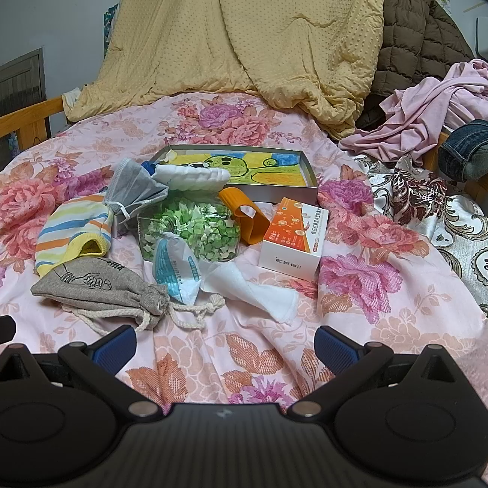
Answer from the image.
Suppose the grey drawstring pouch stays put and the wrapped mask packet at column 177, row 270 is blown toward it. Would the wrapped mask packet at column 177, row 270 drift to the right in the photo?
no
Taking the top-left corner as the origin, which would have the minimum y pixel coordinate, the drawing or the grey drawstring pouch?
the drawing
If the wrapped mask packet at column 177, row 270 were pushed sideways until it fit snugly against the grey drawstring pouch, which way would it travel in the photo, left or right?
left
On a mirror-reversed display of this view, which side of the grey face mask would the drawing show up on, right or left?
left
Hit the grey face mask from its left side, as seen in the image: would it move toward the picture's middle?
yes
Were the two exactly the same model, which would appear bigger in this gripper's view, the drawing or the grey drawstring pouch?
the grey drawstring pouch
